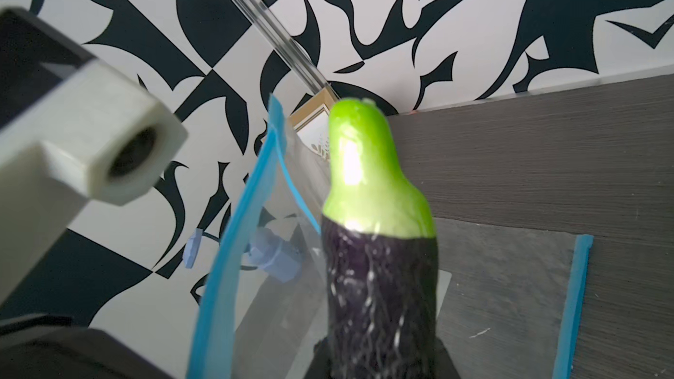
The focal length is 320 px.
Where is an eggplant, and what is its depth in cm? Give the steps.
Pixel: (377, 221)
Edge pixels: (327, 278), (437, 275)
Span in pixels = √((437 − 327)² + (278 − 275)²) = 110 px
Physical span ≈ 2.4 cm
Depth = focal length × physical span ÷ span in pixels = 320 × 2.4 ÷ 110 = 7.0 cm
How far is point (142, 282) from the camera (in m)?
0.544
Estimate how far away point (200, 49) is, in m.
0.599
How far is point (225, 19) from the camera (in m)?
0.628
